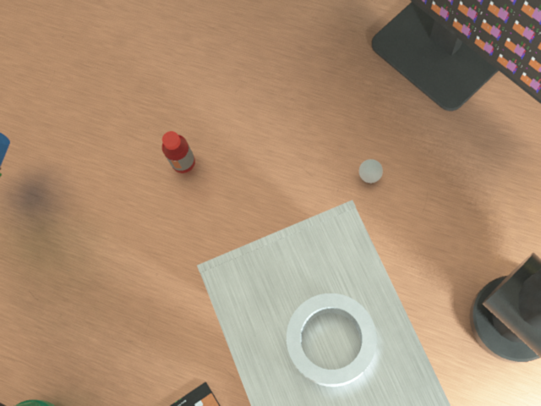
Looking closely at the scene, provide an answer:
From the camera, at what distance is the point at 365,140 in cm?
125.0

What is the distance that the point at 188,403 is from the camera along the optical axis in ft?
3.676

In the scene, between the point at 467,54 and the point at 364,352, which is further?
the point at 467,54

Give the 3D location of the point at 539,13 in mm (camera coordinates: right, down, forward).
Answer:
(397, -280, 984)

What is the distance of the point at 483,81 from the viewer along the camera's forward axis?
125.7cm

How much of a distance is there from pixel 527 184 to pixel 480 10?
12.77 inches

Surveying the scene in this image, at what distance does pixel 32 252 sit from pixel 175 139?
0.348 metres

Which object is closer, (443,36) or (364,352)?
(364,352)

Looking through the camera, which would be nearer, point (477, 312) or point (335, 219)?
point (335, 219)

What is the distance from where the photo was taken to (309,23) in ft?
4.386

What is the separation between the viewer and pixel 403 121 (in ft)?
4.120

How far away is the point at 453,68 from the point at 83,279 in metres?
0.794

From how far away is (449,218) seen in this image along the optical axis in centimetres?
119.1

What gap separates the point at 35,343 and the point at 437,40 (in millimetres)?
929

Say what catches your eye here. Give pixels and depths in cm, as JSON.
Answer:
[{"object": "ball", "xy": [370, 171], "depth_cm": 118.7}]

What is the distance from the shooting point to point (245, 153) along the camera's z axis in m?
1.262

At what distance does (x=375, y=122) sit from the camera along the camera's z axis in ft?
4.133

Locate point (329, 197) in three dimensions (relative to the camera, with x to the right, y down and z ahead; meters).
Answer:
(0.107, -0.010, 1.222)
